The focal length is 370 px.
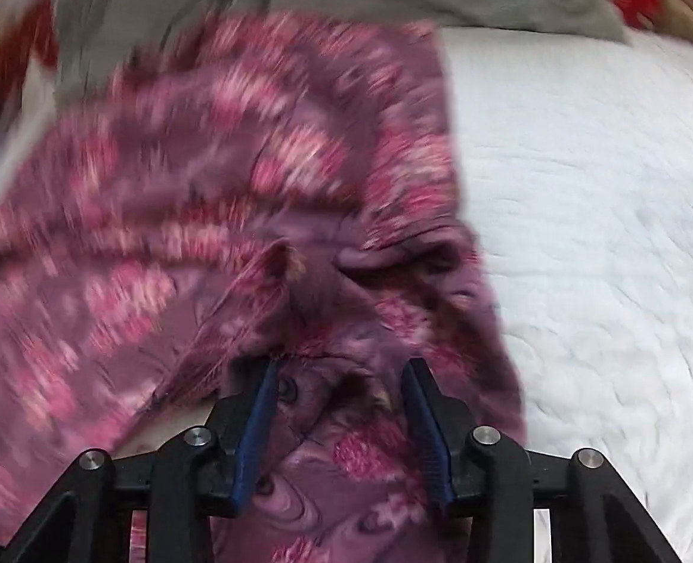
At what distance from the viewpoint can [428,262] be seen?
0.135 metres

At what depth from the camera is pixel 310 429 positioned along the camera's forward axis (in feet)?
0.376

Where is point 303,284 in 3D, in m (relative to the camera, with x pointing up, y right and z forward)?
(-0.001, -0.013, 0.114)

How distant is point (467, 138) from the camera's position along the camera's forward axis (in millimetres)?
176

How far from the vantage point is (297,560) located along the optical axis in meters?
0.090

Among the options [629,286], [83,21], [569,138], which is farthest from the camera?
[83,21]

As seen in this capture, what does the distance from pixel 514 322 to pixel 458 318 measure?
2.7 centimetres

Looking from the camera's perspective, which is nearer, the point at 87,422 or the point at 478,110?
the point at 87,422

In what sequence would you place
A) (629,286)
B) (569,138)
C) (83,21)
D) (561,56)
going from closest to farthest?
(629,286) < (569,138) < (561,56) < (83,21)

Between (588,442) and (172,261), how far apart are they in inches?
7.71

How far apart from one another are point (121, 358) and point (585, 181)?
0.793 ft

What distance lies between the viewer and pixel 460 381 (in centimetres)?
11.7

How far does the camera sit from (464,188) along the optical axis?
6.39 inches

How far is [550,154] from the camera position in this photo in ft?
0.527

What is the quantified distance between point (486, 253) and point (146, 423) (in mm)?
159

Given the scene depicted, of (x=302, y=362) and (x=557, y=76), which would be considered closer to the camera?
(x=302, y=362)

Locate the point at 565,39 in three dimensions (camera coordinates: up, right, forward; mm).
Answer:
(194, 182, 210)

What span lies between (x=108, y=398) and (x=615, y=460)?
0.214 metres

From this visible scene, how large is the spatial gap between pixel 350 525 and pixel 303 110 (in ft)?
0.606

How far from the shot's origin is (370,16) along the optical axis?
0.236 metres

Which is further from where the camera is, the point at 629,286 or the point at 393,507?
the point at 629,286

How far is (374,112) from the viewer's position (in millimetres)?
174

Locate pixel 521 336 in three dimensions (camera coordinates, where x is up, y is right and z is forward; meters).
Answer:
(-0.021, 0.066, 0.126)
